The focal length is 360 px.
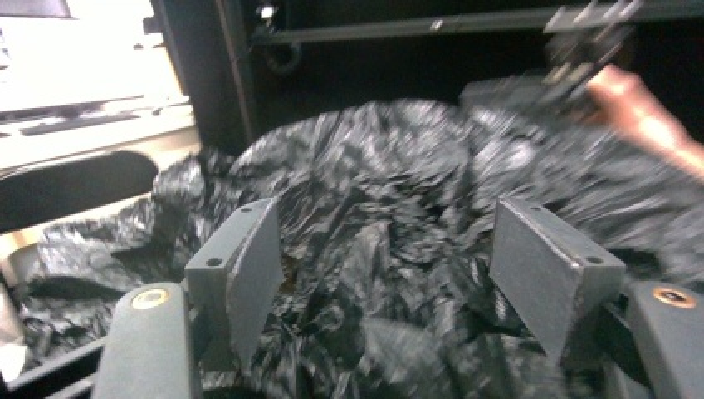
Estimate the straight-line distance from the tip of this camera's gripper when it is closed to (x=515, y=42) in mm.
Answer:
1200

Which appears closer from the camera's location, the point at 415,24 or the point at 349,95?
the point at 415,24

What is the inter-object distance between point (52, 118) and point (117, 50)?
0.464 m

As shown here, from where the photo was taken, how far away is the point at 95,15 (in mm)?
1692

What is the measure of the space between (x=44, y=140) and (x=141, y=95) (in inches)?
27.90

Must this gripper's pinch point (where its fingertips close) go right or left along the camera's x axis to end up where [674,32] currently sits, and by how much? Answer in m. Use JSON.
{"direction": "right", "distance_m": 0.816}

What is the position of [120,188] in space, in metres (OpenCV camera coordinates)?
(-0.702, -0.034, 1.084)

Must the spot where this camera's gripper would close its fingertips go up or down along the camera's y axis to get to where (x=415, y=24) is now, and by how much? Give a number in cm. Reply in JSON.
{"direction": "up", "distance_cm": 58.4}

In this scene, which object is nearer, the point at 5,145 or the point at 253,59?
the point at 5,145

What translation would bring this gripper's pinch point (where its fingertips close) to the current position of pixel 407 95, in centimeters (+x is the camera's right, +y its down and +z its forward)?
(19.8, -39.9, 124.1)

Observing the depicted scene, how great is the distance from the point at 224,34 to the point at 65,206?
88.2 centimetres

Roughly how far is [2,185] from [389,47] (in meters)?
1.207

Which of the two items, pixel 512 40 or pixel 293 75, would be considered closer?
pixel 512 40

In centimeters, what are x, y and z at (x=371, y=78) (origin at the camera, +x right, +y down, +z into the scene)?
(7.3, -47.3, 141.0)

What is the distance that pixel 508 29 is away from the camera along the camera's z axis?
3.426 ft

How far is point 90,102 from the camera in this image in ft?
5.529

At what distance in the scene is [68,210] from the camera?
1019 millimetres

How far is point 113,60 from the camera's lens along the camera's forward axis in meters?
1.777

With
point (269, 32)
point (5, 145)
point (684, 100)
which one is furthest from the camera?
point (269, 32)

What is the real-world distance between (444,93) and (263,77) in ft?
2.767

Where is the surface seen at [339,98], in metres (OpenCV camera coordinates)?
(-0.054, -0.426, 1.523)

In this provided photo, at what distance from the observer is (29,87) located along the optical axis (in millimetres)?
1548

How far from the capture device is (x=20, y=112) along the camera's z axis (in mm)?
1527

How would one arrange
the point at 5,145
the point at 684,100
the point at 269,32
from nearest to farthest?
1. the point at 684,100
2. the point at 5,145
3. the point at 269,32

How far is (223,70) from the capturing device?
4.963 feet

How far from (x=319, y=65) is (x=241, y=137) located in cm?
48.2

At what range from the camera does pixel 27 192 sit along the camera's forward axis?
92.4 centimetres
